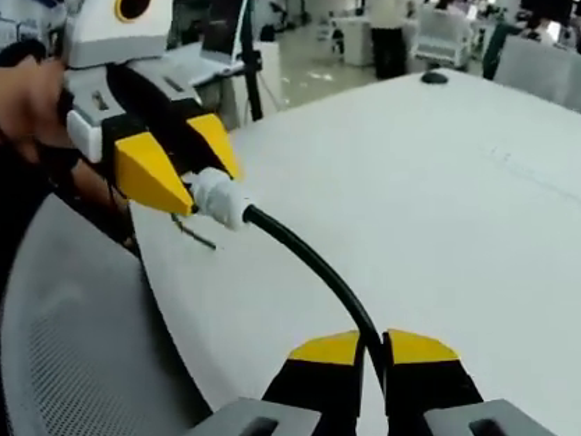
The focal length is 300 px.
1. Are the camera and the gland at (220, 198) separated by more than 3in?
yes
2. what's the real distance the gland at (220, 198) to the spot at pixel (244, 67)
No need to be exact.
~60cm
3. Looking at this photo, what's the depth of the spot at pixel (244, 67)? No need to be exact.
~62cm
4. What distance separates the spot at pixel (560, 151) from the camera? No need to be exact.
~43cm
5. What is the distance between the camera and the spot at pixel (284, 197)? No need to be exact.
~44cm
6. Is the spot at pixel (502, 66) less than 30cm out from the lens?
no
